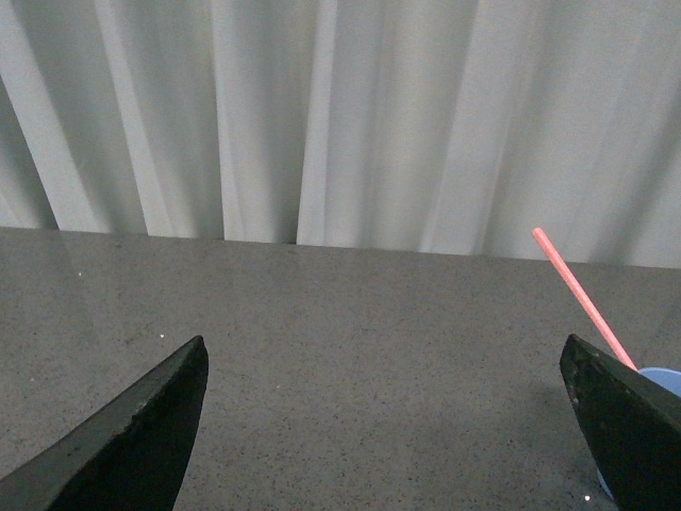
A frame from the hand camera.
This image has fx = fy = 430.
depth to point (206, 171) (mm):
694
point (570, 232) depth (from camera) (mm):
667
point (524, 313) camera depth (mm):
570
